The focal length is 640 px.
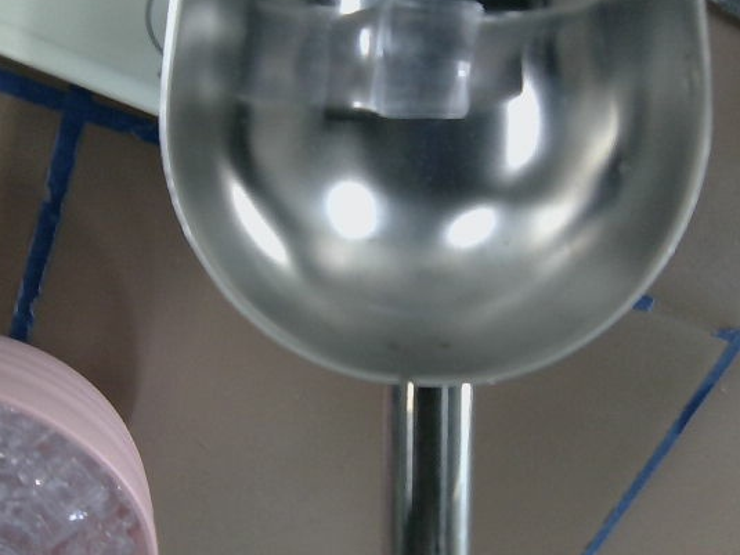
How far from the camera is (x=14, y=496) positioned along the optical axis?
0.285 meters

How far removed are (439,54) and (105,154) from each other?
0.208 meters

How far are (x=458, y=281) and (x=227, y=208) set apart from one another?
4.9 cm

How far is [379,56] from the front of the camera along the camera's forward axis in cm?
13.3

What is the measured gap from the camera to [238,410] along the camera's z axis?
0.361m

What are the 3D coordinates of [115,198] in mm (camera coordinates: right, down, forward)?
(-120, -37, 300)

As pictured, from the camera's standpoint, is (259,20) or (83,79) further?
(83,79)

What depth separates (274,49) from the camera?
0.134 m

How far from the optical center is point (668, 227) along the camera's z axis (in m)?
0.128

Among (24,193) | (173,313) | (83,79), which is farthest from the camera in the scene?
(173,313)

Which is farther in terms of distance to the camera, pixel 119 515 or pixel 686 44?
pixel 119 515

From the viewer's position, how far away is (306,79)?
136mm

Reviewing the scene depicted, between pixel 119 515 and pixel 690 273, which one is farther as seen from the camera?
pixel 690 273

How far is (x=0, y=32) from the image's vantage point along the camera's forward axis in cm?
26.0

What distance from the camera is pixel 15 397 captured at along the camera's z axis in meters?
0.231

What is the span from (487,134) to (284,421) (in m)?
0.269

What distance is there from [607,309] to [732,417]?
367mm

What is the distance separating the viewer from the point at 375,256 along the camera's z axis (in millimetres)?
132

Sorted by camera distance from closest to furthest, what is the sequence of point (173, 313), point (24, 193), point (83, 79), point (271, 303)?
1. point (271, 303)
2. point (83, 79)
3. point (24, 193)
4. point (173, 313)

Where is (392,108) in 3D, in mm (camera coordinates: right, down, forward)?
(5, -36, 136)

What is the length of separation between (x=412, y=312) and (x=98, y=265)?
234 millimetres

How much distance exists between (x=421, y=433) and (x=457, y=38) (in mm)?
80

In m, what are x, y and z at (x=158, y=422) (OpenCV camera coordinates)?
(-0.118, 0.081, 0.355)
